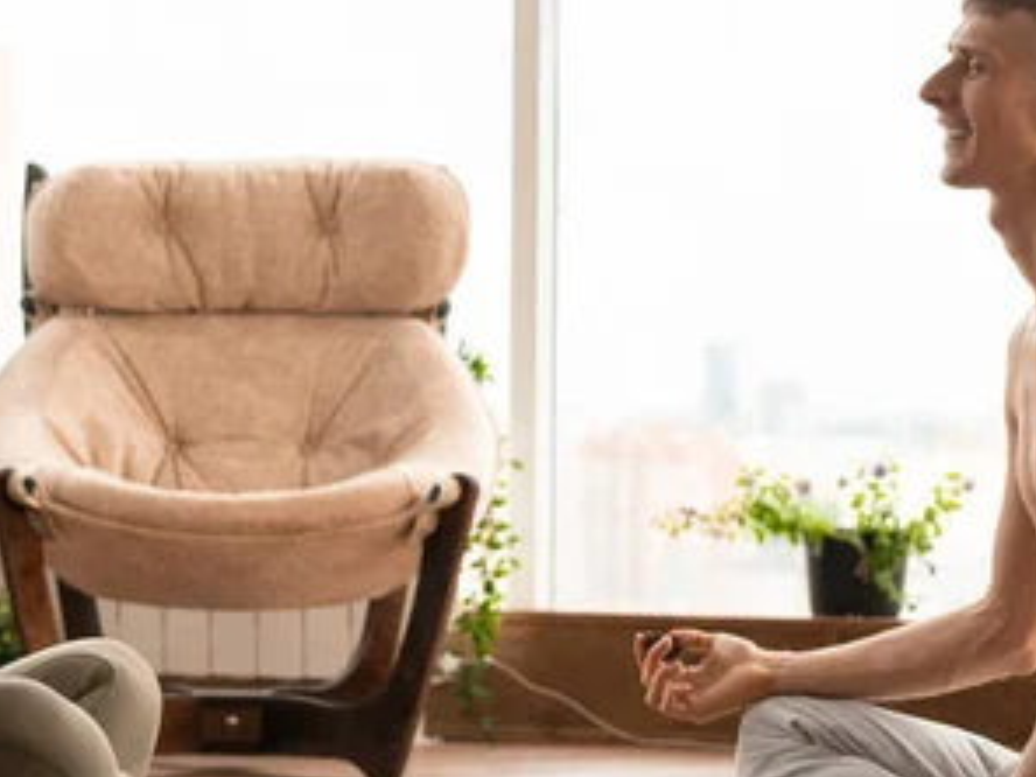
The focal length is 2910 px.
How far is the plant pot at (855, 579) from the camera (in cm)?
570.1
